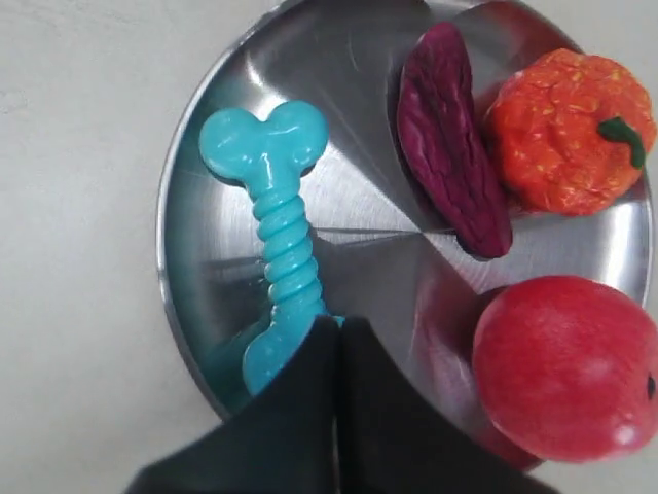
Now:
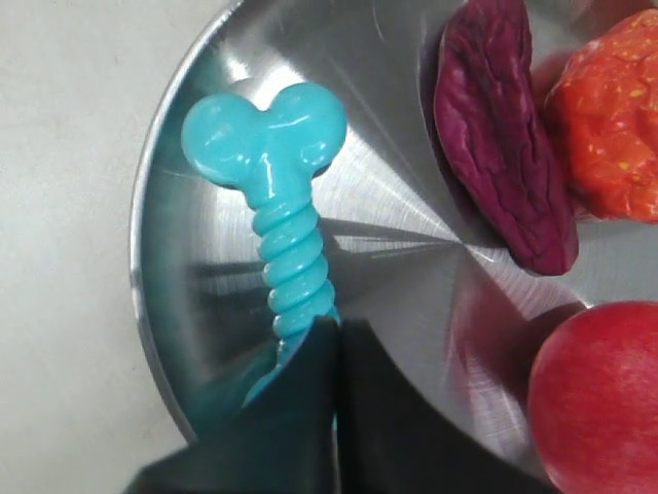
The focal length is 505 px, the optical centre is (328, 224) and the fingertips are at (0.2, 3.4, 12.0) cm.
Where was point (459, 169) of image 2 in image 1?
[417, 171]
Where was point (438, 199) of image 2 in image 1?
[401, 196]
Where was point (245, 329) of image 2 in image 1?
[245, 301]
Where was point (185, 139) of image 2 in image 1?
[202, 142]
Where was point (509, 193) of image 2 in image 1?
[455, 191]
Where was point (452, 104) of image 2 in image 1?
[411, 120]
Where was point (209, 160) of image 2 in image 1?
[220, 159]
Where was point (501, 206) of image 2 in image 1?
[449, 201]
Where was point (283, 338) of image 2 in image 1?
[276, 302]
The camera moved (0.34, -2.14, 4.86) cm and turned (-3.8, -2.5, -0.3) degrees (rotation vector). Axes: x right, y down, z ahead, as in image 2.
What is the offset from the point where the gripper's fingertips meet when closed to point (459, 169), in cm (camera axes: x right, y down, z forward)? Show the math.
In image 1: (417, 171)
Lens distortion: small
Corrected for the turn = (417, 171) rotated by (3.8, 2.5, 0.3) degrees = (441, 137)
Shift in y = 137 - 169 = -32 px
Pixels from centre = 137 - 224 = -87 px
Depth = (focal length * move down - pixels from centre * move ahead) / shift = (505 * (-2.14) - (-87) * 4.86) / (-32) = (-1080.7 - (-422.82)) / (-32) = -657.88 / (-32) = 20.6 cm
Right of the camera = (x - centre x) * depth / focal length = (459 - 328) * 20.6 / 505 = 5.3 cm
Down from the camera = (y - centre y) * depth / focal length = (169 - 224) * 20.6 / 505 = -2.2 cm
From the fingertips = (right, down, depth) - fingertips = (5.3, -2.2, 20.6) - (0.2, 3.4, 12.0) = (5.1, -5.6, 8.6) cm
Would closing now pinch that exact spot? no
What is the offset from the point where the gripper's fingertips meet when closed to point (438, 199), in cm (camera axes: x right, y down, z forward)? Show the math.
In image 1: (401, 196)
Lens distortion: small
Corrected for the turn = (401, 196) rotated by (3.8, 2.5, 0.3) degrees = (424, 162)
Shift in y = 162 - 199 = -37 px
Pixels from centre = 162 - 224 = -62 px
Depth = (focal length * move down - pixels from centre * move ahead) / shift = (505 * (-2.14) - (-62) * 4.86) / (-37) = (-1080.7 - (-301.32)) / (-37) = -779.38 / (-37) = 21.1 cm
Right of the camera = (x - centre x) * depth / focal length = (438 - 328) * 21.1 / 505 = 4.6 cm
Down from the camera = (y - centre y) * depth / focal length = (199 - 224) * 21.1 / 505 = -1.0 cm
From the fingertips = (right, down, depth) - fingertips = (4.6, -1.0, 21.1) - (0.2, 3.4, 12.0) = (4.4, -4.4, 9.1) cm
Would closing now pinch that exact spot? no
